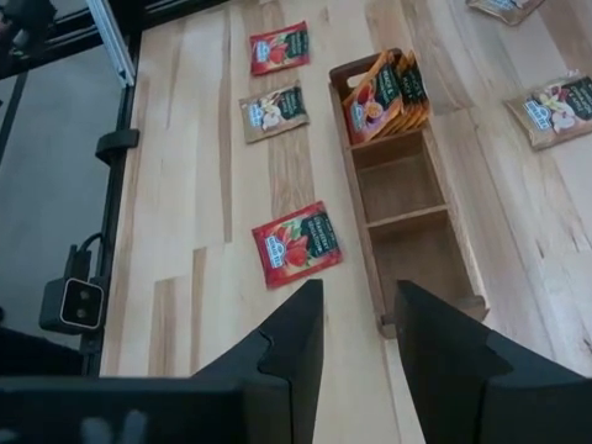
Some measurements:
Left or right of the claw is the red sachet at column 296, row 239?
left
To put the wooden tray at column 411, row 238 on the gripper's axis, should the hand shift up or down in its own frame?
down
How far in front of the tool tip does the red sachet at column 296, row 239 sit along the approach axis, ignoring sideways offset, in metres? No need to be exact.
about 0.25m
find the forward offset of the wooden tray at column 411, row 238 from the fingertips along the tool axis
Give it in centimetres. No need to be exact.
about 22cm
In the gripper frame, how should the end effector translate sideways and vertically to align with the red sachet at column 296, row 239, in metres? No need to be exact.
0.03m left, 0.09m down
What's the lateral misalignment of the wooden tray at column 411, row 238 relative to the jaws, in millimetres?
67mm right
